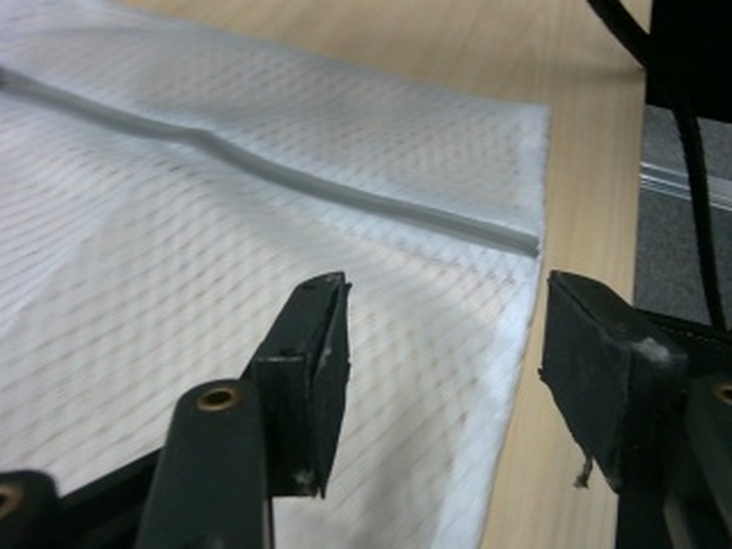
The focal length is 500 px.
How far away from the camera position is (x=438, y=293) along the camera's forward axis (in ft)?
0.594

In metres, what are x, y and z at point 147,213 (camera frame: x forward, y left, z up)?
(0.194, 0.081, 0.023)

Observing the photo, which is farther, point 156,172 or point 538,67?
point 538,67

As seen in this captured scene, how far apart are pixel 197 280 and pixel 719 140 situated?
4.311 ft

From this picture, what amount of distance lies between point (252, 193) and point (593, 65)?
0.189 metres

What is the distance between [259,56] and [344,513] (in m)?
0.218

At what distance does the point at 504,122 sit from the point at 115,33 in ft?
0.666

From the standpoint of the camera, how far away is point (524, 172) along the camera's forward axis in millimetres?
211

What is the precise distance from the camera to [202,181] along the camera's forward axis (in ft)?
0.667

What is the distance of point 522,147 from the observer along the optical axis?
0.219m

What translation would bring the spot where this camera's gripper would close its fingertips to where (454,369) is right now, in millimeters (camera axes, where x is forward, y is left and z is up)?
(52, -10, -24)

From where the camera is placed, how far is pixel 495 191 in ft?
0.677

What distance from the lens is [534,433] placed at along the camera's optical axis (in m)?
0.152

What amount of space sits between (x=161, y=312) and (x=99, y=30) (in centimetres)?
18.0

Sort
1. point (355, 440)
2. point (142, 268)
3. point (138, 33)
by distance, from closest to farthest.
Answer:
point (355, 440) < point (142, 268) < point (138, 33)

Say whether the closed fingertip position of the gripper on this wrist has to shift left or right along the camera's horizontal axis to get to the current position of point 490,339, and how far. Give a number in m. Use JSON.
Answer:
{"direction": "right", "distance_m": 0.024}

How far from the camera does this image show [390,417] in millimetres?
156

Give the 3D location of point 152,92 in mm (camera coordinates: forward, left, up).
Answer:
(237, 98, 84)

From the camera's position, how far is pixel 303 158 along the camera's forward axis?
21.4 cm

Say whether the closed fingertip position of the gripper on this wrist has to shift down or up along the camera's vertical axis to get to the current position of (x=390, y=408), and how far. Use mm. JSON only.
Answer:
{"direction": "down", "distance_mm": 35}

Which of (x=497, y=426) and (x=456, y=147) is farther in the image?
(x=456, y=147)

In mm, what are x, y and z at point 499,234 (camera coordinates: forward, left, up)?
(194, -54, 16)

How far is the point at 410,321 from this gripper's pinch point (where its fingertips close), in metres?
0.063

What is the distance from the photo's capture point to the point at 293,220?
0.195 meters

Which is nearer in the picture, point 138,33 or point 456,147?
point 456,147

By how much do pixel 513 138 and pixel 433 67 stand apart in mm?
63

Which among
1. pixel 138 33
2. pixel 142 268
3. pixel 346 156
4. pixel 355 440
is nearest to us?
pixel 355 440
